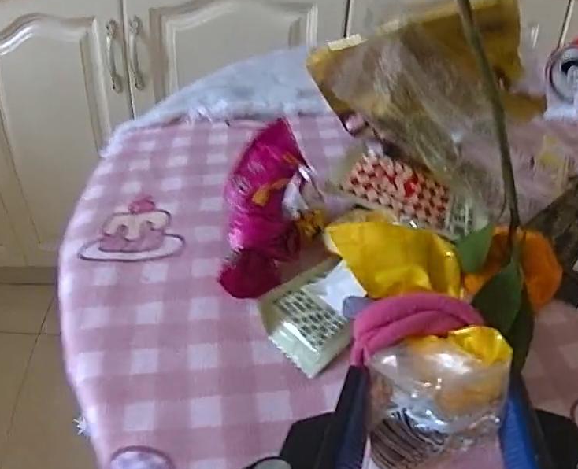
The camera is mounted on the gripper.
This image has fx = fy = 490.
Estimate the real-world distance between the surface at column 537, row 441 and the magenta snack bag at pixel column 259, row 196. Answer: roughly 15.0 cm
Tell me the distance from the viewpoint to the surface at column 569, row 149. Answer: The depth is 30.6 cm.
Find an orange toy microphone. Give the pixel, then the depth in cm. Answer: The camera can't see the orange toy microphone from here.
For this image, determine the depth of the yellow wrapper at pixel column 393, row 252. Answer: Maybe 15.4 cm.
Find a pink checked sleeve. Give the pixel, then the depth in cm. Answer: This image doesn't seem to have a pink checked sleeve in it.
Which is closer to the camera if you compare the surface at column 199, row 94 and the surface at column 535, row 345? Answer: Looks like the surface at column 535, row 345.
